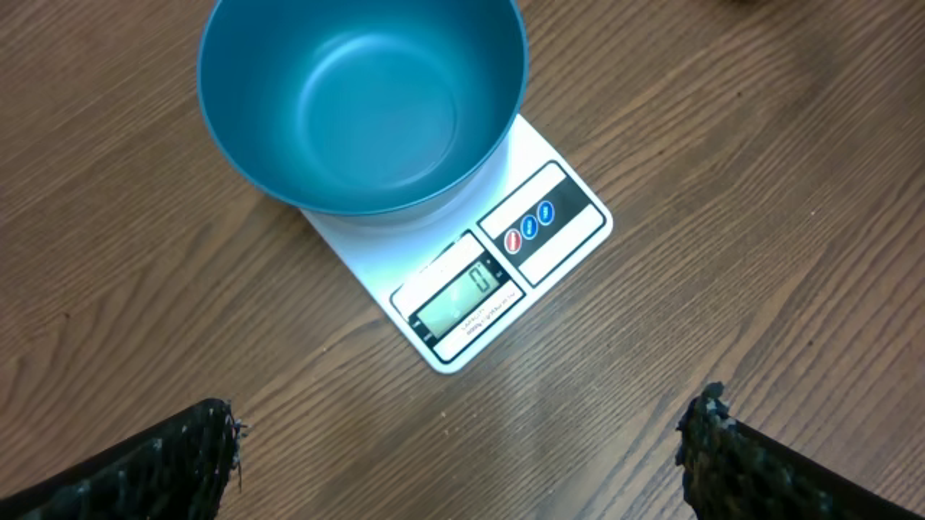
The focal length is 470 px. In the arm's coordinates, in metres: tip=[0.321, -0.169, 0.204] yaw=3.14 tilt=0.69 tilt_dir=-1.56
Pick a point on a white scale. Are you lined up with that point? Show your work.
White scale: pixel (454, 266)
Spot straight below the gripper: (466, 391)
Error right in the image ≈ -0.008 m
Error up in the image ≈ 0.077 m
Image right, in the arm's axes = (cos(yaw), sin(yaw)) = (cos(3.14), sin(3.14)) = (-1.000, 0.002)
Image up, in the arm's axes = (-sin(yaw), cos(yaw)) = (-0.002, -1.000)
Move = error right * image right + error up * image up = -0.008 * (-1.000, 0.002) + 0.077 * (-0.002, -1.000) = (0.008, -0.077) m
Goal = tip + move = (0.321, -0.169) + (0.008, -0.077) = (0.329, -0.246) m
Length of the move = sqrt(0.008^2 + (-0.077)^2) = 0.077 m
Lined up (within 0.02 m)? 0.077 >= 0.02, so no
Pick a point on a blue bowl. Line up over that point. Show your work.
Blue bowl: pixel (362, 91)
Spot straight below the gripper: (466, 391)
Error right in the image ≈ -0.068 m
Error up in the image ≈ 0.186 m
Image right, in the arm's axes = (cos(yaw), sin(yaw)) = (cos(3.14), sin(3.14)) = (-1.000, 0.002)
Image up, in the arm's axes = (-sin(yaw), cos(yaw)) = (-0.002, -1.000)
Move = error right * image right + error up * image up = -0.068 * (-1.000, 0.002) + 0.186 * (-0.002, -1.000) = (0.068, -0.186) m
Goal = tip + move = (0.321, -0.169) + (0.068, -0.186) = (0.389, -0.355) m
Length of the move = sqrt(0.068^2 + (-0.186)^2) = 0.198 m
Lined up before moving (within 0.02 m)? 0.198 >= 0.02, so no
